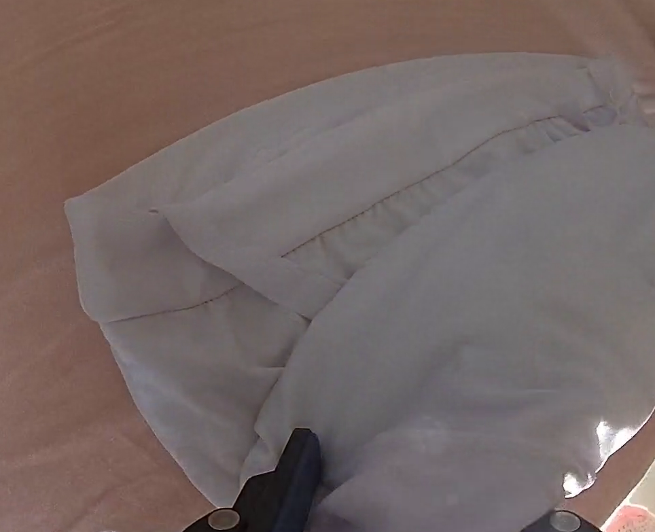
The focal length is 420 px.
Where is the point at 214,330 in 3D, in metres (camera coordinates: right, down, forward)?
(-0.039, 0.021, 0.137)

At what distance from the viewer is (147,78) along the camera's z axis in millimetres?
179

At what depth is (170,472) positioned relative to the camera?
0.420ft

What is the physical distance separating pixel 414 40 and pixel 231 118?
0.123m

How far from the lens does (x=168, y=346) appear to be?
0.438 feet

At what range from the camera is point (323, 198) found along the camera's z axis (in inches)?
6.03

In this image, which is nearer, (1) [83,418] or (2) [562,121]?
(1) [83,418]

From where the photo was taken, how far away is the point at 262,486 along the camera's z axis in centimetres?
8.3

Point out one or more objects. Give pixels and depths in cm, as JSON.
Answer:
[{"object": "peach-pink sheet", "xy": [126, 69], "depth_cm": 17.9}]

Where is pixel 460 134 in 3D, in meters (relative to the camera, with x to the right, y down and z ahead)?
(0.059, -0.063, 0.181)

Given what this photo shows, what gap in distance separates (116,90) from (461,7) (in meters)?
0.224

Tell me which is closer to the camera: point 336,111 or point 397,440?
point 397,440

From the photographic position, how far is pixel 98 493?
120 mm

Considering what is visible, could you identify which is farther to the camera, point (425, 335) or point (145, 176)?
point (145, 176)

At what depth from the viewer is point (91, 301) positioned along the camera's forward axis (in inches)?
5.40

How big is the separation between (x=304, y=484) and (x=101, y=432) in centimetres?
8.6

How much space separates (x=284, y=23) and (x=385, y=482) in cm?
22.4

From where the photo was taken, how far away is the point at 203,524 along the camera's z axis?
6.8 cm
